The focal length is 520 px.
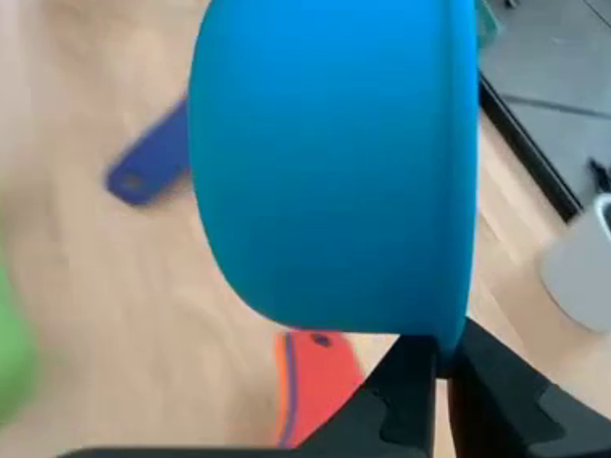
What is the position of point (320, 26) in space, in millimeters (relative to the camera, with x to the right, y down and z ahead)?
(3, -31, 82)

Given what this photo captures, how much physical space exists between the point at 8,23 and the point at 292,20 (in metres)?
0.363

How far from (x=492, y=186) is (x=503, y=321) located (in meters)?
0.159

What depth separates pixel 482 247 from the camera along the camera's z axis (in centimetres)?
41.7

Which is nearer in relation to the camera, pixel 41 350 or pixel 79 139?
pixel 41 350

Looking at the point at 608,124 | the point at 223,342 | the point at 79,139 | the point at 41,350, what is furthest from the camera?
the point at 608,124

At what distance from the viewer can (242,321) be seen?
0.293 meters

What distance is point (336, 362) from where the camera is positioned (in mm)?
234

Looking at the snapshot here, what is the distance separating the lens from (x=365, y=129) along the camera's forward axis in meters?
0.078

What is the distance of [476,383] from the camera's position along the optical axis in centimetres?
7.2

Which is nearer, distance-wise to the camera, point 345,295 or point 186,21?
point 345,295

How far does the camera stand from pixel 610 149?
112.70 inches

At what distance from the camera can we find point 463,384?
7.9cm

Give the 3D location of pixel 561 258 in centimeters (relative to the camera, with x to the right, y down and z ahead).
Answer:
(21.1, 2.4, 40.3)

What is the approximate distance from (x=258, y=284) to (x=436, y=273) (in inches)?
1.26

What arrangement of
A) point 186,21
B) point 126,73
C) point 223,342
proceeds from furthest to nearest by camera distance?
point 186,21 → point 126,73 → point 223,342

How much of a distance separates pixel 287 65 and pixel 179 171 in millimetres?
261

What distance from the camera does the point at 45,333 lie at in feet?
0.833

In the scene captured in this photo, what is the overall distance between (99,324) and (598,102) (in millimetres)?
3731

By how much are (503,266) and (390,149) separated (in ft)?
1.213

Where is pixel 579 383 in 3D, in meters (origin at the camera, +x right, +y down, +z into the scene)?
(0.203, 0.115, 0.359)

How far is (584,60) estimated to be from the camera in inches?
144.75

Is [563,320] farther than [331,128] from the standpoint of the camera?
Yes
